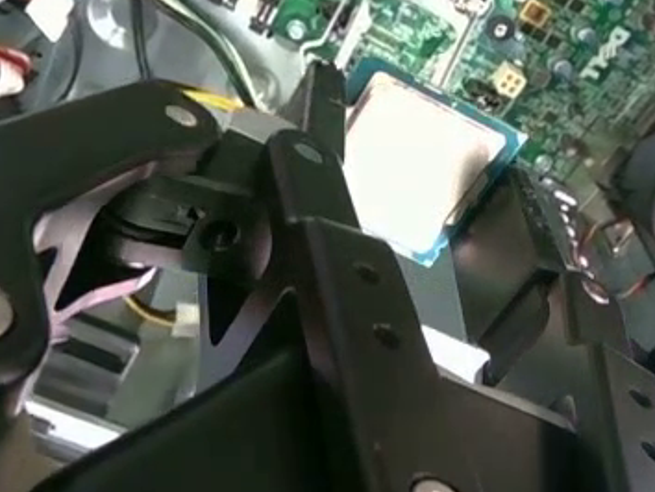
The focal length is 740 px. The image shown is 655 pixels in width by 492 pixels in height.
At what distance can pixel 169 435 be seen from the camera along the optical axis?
0.067 meters

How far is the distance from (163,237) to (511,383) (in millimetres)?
58

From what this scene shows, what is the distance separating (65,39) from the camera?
0.327 m

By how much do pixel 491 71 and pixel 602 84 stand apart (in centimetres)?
5.1

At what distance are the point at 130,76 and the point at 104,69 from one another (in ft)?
0.039

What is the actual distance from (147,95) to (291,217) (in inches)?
1.18

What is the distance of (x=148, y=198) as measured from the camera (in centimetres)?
10.2

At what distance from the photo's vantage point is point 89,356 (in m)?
0.238

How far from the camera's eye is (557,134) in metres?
0.335

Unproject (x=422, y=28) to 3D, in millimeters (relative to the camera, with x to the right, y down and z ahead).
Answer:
(41, -93, 307)

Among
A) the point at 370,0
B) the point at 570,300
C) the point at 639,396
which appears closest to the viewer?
the point at 639,396

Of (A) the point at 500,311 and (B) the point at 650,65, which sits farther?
(B) the point at 650,65

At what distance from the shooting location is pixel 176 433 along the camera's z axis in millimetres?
68

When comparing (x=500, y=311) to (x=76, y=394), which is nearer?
(x=500, y=311)

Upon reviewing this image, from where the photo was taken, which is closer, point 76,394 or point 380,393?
point 380,393

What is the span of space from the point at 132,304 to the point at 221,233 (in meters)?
0.198

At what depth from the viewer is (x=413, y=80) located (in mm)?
139

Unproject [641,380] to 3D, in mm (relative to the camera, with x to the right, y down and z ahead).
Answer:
(42, 18, 97)

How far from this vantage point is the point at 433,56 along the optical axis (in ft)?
1.030

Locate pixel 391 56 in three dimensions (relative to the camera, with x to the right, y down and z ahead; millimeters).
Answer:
(28, -83, 316)

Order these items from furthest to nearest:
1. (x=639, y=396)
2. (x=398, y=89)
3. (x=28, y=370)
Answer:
1. (x=398, y=89)
2. (x=639, y=396)
3. (x=28, y=370)

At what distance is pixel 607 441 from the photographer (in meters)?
0.084
